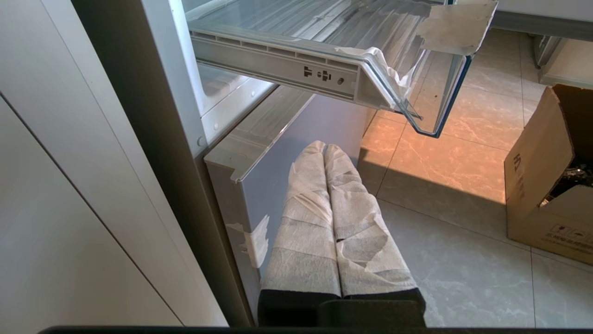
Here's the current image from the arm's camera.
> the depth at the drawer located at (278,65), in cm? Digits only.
30.7
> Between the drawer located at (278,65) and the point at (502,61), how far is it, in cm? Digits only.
244.9
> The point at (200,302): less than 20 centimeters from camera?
No.
